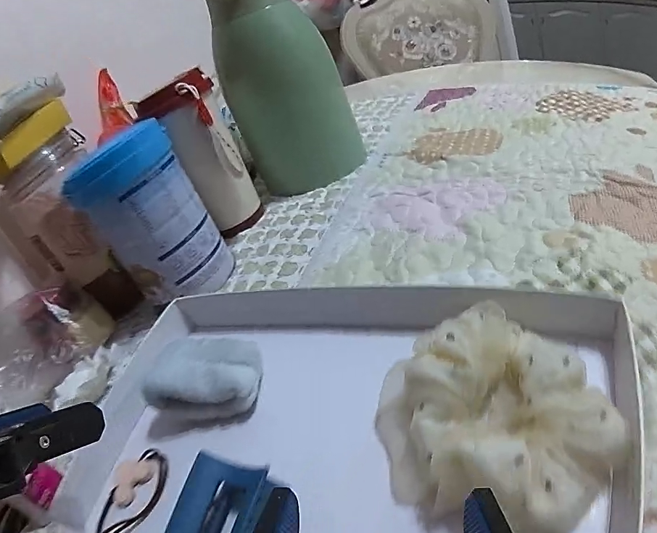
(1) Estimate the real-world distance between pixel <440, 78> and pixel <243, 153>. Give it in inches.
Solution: 17.6 in
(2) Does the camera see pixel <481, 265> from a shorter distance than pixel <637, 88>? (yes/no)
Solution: yes
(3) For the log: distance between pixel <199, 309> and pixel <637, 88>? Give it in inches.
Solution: 26.9 in
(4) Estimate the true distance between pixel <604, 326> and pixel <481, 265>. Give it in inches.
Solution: 4.3 in
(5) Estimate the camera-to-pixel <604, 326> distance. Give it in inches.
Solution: 8.7 in
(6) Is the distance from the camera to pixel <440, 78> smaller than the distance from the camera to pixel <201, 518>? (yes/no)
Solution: no
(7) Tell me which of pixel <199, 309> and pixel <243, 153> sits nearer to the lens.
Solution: pixel <199, 309>
